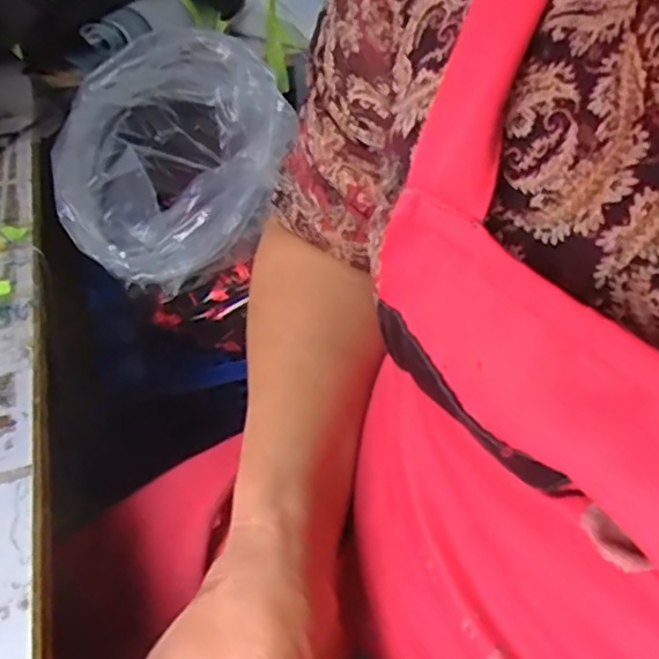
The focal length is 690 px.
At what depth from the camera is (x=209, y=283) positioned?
72.2cm

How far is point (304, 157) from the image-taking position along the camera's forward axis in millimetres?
351

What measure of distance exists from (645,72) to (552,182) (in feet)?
0.116

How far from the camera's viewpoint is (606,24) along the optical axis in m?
0.184

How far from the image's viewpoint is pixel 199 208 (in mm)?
652

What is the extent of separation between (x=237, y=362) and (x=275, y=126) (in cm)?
26.5

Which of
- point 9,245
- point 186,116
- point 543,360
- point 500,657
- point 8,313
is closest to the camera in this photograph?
point 543,360

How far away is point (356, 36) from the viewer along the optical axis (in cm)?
27.2

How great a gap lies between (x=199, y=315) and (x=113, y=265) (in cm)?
10.6

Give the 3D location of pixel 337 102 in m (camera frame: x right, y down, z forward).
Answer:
(0.003, -0.098, 0.298)

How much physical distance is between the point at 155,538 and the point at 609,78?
0.364 metres

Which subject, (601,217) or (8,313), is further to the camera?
(8,313)

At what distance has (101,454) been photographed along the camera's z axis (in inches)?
29.15

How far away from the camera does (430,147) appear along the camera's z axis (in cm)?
21.0

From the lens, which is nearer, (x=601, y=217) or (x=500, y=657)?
(x=601, y=217)

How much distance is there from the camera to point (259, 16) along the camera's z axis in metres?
1.338

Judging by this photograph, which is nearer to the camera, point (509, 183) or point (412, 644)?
point (509, 183)

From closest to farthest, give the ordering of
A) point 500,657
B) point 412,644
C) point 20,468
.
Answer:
point 500,657 < point 412,644 < point 20,468

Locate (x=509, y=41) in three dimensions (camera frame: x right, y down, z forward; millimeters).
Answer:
(48, -78, 186)

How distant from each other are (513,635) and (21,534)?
10.81 inches

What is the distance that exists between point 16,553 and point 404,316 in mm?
266

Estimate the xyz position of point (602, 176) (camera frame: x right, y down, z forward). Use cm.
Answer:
(7.4, -4.2, 18.8)

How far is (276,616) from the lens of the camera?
0.230 metres
